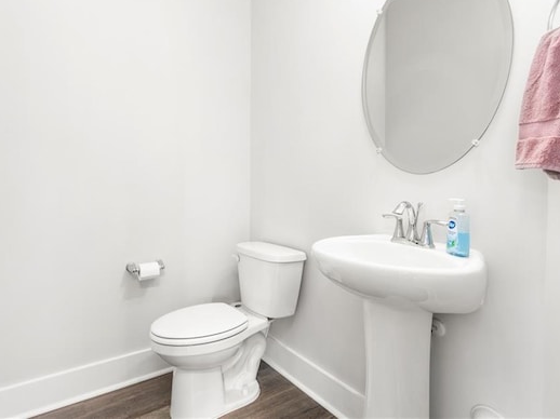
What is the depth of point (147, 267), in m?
1.701
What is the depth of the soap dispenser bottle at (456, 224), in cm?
103.1
